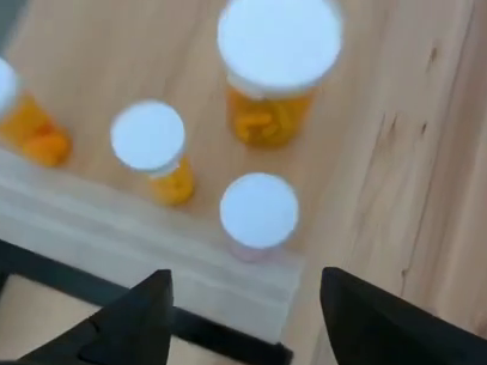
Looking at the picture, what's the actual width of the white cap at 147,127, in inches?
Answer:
1.1 in
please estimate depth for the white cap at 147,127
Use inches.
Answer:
5.6 in
